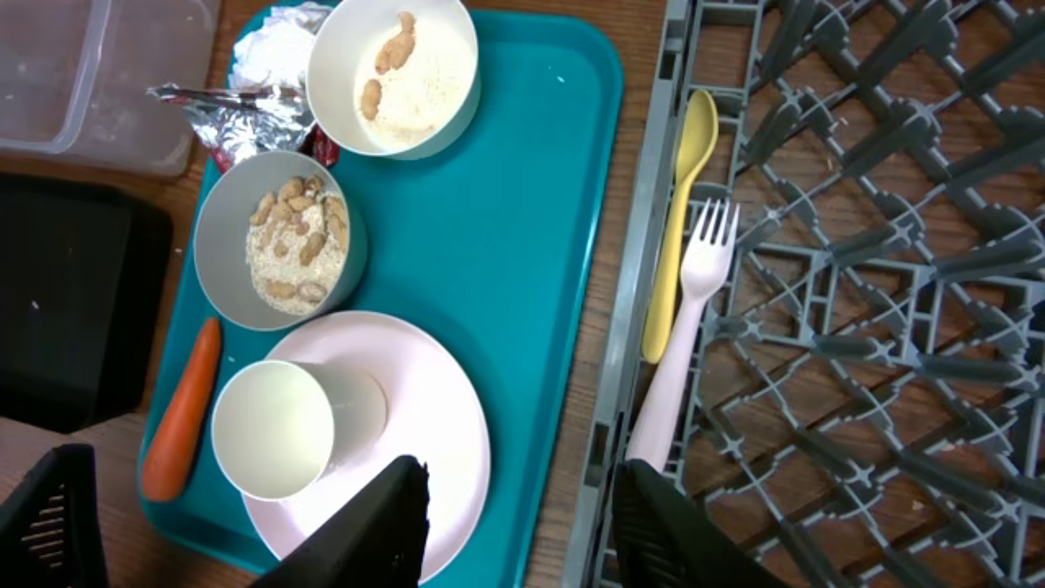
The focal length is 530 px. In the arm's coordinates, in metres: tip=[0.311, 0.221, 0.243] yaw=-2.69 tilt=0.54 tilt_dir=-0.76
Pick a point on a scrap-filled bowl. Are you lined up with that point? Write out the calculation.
Scrap-filled bowl: at (311, 219)
Going straight down, the gripper lands at: (600, 375)
Gap right in the image ≈ -0.205 m
Gap up in the image ≈ 0.107 m
Image right, in the arm's axes = (cos(yaw), sin(yaw)) = (cos(-2.69), sin(-2.69)) = (-0.900, -0.436)
Image up, in the arm's axes = (-sin(yaw), cos(yaw)) = (0.436, -0.900)
Move = gap right · image right + gap up · image up = -0.205 · (-0.900, -0.436) + 0.107 · (0.436, -0.900) = (0.231, -0.007) m
Target = tip + move = (0.311, 0.221) + (0.231, -0.007) = (0.542, 0.214) m
Length of the move = √(0.231² + (-0.007)²) = 0.231 m
Lined up (within 0.02 m)? 0.231 ≥ 0.02, so no
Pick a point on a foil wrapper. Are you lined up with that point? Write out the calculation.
Foil wrapper: at (255, 121)
Going straight down, the gripper lands at: (600, 375)
Gap right in the image ≈ -0.229 m
Gap up in the image ≈ 0.170 m
Image right, in the arm's axes = (cos(yaw), sin(yaw)) = (cos(-2.69), sin(-2.69)) = (-0.900, -0.436)
Image up, in the arm's axes = (-sin(yaw), cos(yaw)) = (0.436, -0.900)
Move = gap right · image right + gap up · image up = -0.229 · (-0.900, -0.436) + 0.170 · (0.436, -0.900) = (0.280, -0.053) m
Target = tip + move = (0.311, 0.221) + (0.280, -0.053) = (0.591, 0.168) m
Length of the move = √(0.280² + (-0.053)²) = 0.285 m
Lined up (within 0.02 m)? 0.285 ≥ 0.02, so no
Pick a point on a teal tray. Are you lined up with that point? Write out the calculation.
Teal tray: at (480, 213)
Going straight down, the gripper lands at: (600, 375)
Gap right in the image ≈ -0.080 m
Gap up in the image ≈ 0.108 m
Image right, in the arm's axes = (cos(yaw), sin(yaw)) = (cos(-2.69), sin(-2.69)) = (-0.900, -0.436)
Image up, in the arm's axes = (-sin(yaw), cos(yaw)) = (0.436, -0.900)
Move = gap right · image right + gap up · image up = -0.080 · (-0.900, -0.436) + 0.108 · (0.436, -0.900) = (0.119, -0.062) m
Target = tip + move = (0.311, 0.221) + (0.119, -0.062) = (0.430, 0.159) m
Length of the move = √(0.119² + (-0.062)²) = 0.134 m
Lined up (within 0.02 m)? 0.134 ≥ 0.02, so no
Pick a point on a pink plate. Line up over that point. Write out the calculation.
Pink plate: at (376, 343)
Going straight down, the gripper lands at: (600, 375)
Gap right in the image ≈ -0.151 m
Gap up in the image ≈ 0.019 m
Image right, in the arm's axes = (cos(yaw), sin(yaw)) = (cos(-2.69), sin(-2.69)) = (-0.900, -0.436)
Image up, in the arm's axes = (-sin(yaw), cos(yaw)) = (0.436, -0.900)
Move = gap right · image right + gap up · image up = -0.151 · (-0.900, -0.436) + 0.019 · (0.436, -0.900) = (0.144, 0.049) m
Target = tip + move = (0.311, 0.221) + (0.144, 0.049) = (0.455, 0.270) m
Length of the move = √(0.144² + 0.049²) = 0.152 m
Lined up to begin with (within 0.02 m)? 0.152 ≥ 0.02, so no
